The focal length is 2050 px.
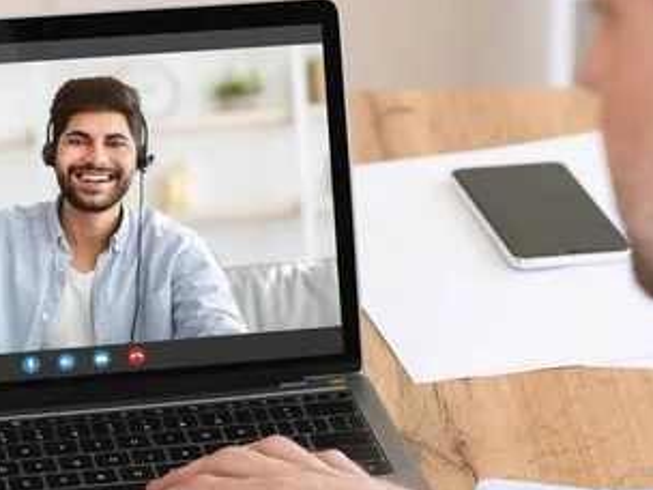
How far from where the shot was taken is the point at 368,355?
61.0 inches

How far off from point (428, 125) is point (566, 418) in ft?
1.87

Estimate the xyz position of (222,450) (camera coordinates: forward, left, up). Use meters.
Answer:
(1.32, 0.07, -0.13)

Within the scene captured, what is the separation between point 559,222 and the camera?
1.75m

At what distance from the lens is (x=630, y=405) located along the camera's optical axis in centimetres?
148

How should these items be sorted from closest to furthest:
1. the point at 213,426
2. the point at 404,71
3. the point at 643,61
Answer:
the point at 643,61, the point at 213,426, the point at 404,71

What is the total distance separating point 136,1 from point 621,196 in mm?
2644

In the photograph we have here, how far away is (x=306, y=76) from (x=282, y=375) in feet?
0.69

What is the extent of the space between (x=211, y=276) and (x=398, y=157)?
0.52 m

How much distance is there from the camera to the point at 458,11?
359 centimetres

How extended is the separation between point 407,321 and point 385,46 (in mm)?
2053

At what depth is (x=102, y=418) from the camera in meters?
1.40

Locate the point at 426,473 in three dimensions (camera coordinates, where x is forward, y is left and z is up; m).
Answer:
(1.38, -0.07, -0.15)

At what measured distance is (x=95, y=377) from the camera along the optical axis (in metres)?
1.42

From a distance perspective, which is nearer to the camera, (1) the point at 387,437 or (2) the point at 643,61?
(2) the point at 643,61

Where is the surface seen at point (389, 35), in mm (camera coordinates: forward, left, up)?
(3604, -111, 366)

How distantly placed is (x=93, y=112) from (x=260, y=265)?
15cm

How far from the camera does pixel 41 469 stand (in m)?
1.34

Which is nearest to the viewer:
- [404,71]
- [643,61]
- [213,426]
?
[643,61]

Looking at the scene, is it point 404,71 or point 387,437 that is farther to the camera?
point 404,71

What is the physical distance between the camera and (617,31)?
94 centimetres

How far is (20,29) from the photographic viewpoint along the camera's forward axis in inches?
55.4
